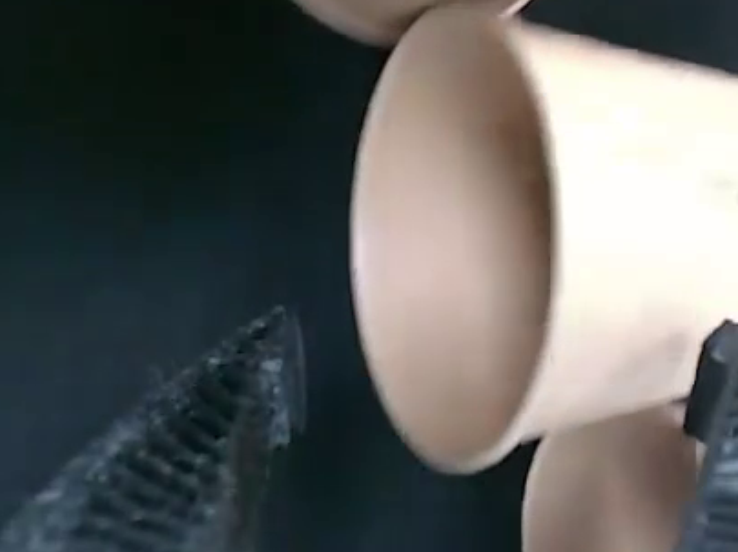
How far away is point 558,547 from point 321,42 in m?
0.120

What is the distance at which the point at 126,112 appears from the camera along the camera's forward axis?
0.154 metres

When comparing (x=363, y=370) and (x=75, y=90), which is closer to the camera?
(x=75, y=90)

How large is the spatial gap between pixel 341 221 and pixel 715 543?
10.1cm

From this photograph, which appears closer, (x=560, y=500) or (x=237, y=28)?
(x=237, y=28)

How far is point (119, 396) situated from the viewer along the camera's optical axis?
0.165 m

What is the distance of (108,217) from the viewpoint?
0.158m

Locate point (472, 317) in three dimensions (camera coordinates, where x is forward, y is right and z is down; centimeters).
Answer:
(17.4, 2.2, 0.9)

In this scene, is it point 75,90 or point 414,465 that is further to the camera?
point 414,465

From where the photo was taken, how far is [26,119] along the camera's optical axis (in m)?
0.150

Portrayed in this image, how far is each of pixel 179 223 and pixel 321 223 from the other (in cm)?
2.8

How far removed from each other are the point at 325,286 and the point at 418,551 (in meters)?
0.066

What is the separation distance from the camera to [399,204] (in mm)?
168

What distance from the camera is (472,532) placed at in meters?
0.194

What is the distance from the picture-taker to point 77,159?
154 millimetres

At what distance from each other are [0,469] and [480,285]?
101mm

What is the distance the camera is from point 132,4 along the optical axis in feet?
0.492

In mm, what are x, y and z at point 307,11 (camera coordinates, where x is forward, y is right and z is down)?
(159, -12, -52)

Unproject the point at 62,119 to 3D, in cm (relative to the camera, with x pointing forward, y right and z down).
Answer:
(15.1, -5.7, -2.9)

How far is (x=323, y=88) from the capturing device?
0.536 ft
